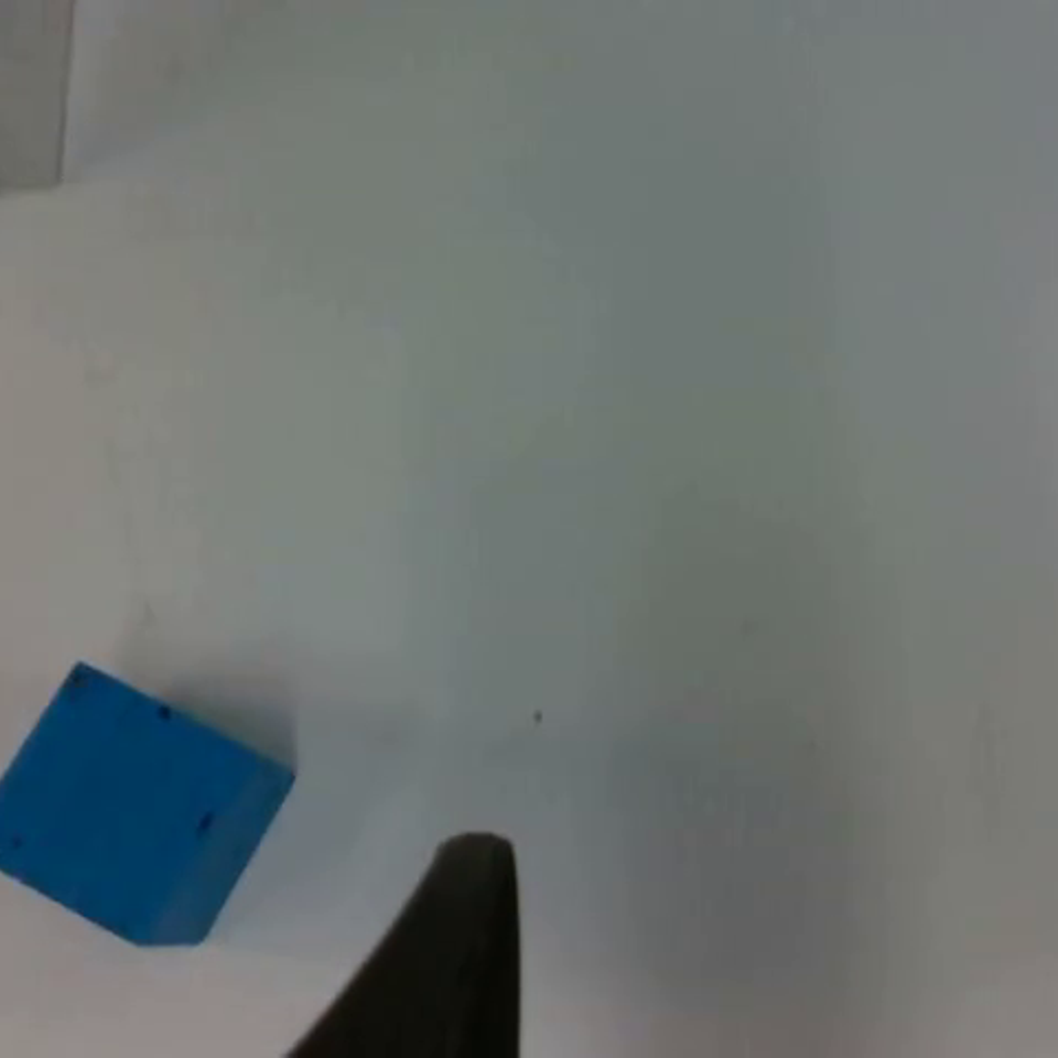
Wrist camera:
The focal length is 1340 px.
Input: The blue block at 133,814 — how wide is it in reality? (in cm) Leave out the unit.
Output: 6.1
